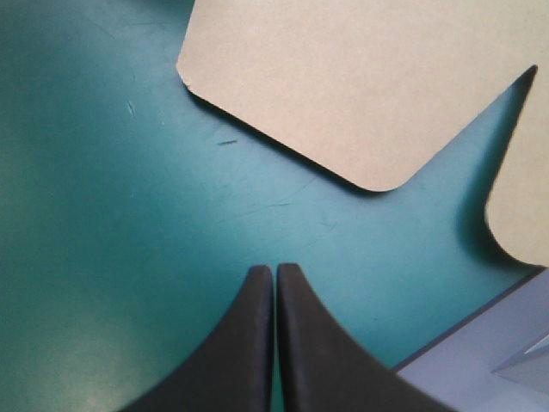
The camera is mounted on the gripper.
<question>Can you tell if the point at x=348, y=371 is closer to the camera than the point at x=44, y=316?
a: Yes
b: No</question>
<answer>a</answer>
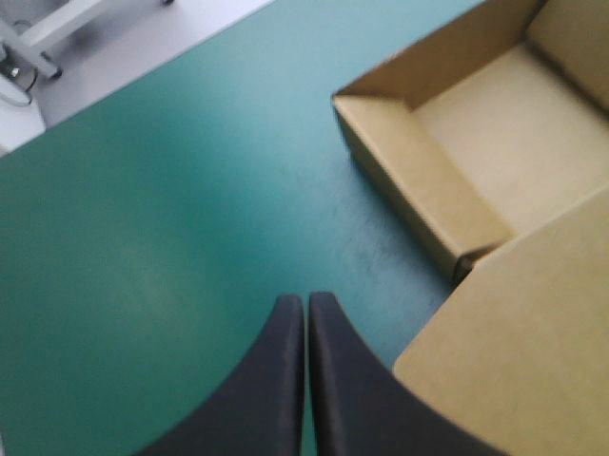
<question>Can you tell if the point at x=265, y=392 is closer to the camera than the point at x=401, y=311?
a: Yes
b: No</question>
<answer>a</answer>
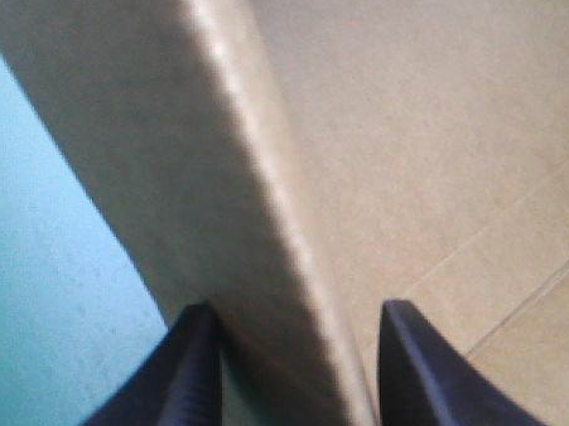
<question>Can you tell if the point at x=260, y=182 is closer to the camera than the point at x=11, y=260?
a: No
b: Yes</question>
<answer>b</answer>
